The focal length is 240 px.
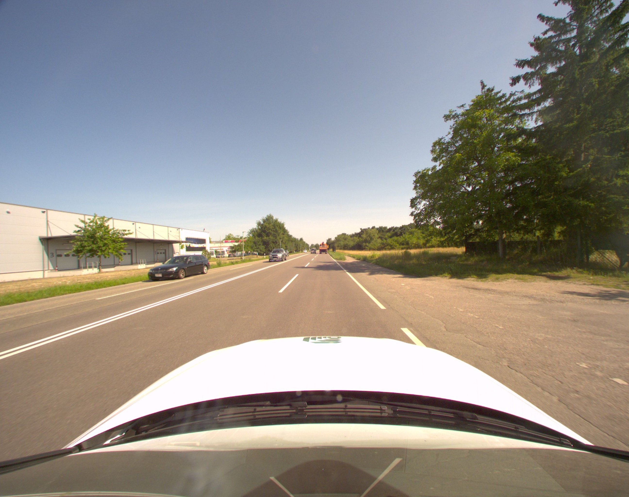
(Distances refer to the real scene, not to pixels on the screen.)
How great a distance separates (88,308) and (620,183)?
20.3m

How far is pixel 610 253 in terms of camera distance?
40.1ft

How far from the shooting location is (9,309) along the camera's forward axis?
7705 millimetres

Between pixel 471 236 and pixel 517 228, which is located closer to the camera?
pixel 517 228

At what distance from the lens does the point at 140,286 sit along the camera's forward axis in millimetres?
11580

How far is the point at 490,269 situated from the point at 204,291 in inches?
564

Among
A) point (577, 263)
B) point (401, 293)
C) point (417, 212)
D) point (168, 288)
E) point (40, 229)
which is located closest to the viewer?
point (401, 293)

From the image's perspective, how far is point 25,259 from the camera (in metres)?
29.8

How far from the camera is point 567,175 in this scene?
1102 cm

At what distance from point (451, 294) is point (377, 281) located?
12.0 feet

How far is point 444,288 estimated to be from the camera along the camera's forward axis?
909cm

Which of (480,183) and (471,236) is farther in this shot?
(471,236)

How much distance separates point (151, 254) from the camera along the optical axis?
52.1 metres

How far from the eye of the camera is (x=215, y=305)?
257 inches

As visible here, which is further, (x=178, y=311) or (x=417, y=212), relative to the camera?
(x=417, y=212)

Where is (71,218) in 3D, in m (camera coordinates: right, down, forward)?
(-37.49, -4.36, 35.68)

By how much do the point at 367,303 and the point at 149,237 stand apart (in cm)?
5934

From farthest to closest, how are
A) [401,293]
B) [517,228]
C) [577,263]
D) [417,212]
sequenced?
[417,212]
[517,228]
[577,263]
[401,293]

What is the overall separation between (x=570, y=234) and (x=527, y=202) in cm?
361

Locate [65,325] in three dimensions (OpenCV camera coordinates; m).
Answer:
(-5.46, 1.65, 5.06)

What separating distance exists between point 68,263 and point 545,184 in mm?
54279

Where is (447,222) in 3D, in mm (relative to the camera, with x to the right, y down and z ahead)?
(8729, -1634, 15932)

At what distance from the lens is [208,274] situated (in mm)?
16408
